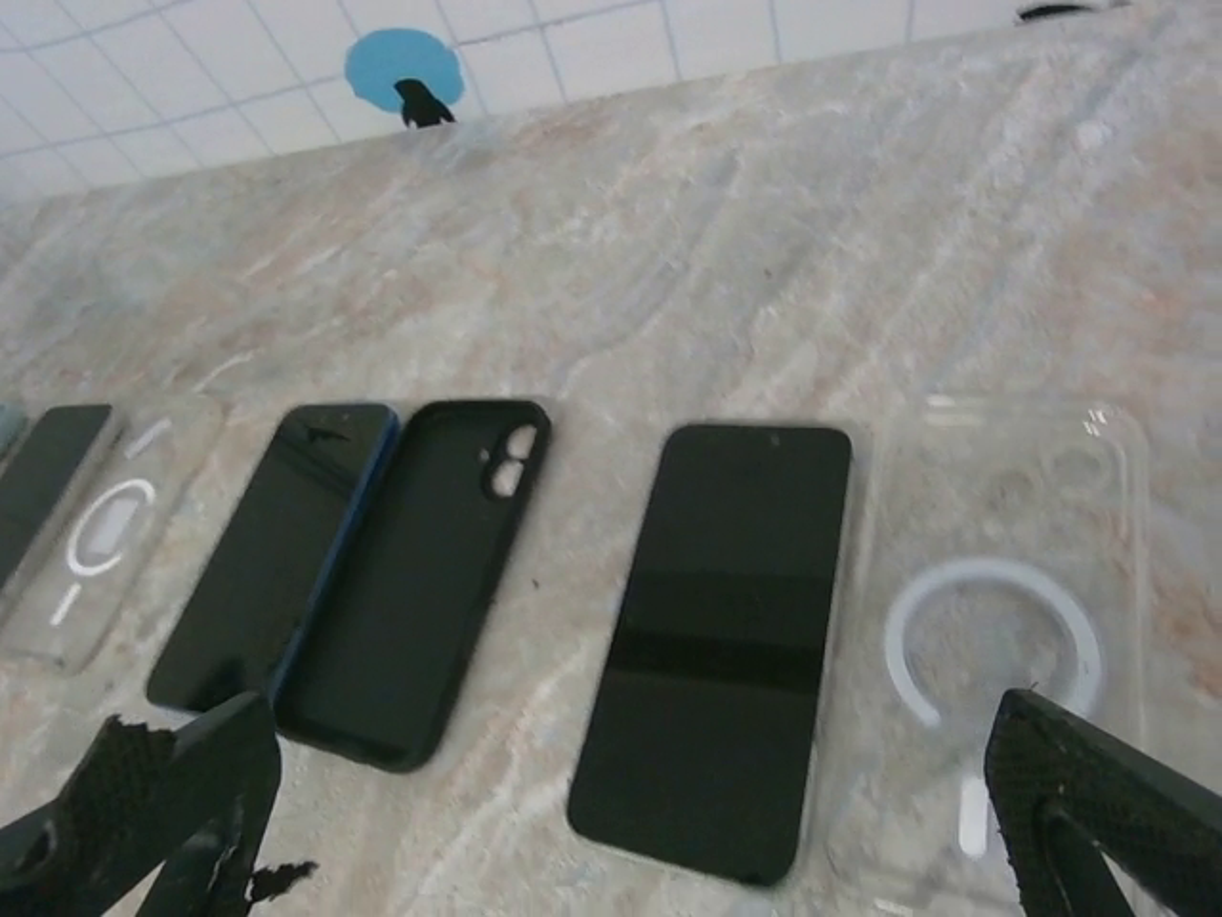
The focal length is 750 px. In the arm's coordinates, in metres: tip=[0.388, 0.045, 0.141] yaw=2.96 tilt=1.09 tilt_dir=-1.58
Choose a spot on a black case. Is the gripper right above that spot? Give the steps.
Black case: at (411, 575)
Where the gripper would land: (790, 859)
Error right in the image ≈ -0.135 m
Error up in the image ≈ 0.104 m
Image right, in the arm's axes = (cos(yaw), sin(yaw)) = (cos(2.96), sin(2.96)) = (-0.984, 0.181)
Image up, in the arm's axes = (-sin(yaw), cos(yaw)) = (-0.181, -0.984)
Move = error right * image right + error up * image up = -0.135 * (-0.984, 0.181) + 0.104 * (-0.181, -0.984) = (0.114, -0.127) m
Target = tip + move = (0.388, 0.045) + (0.114, -0.127) = (0.502, -0.082) m
Distance to move = sqrt(0.114^2 + (-0.127)^2) = 0.171 m
Lined up (within 0.02 m)? 0.171 >= 0.02, so no
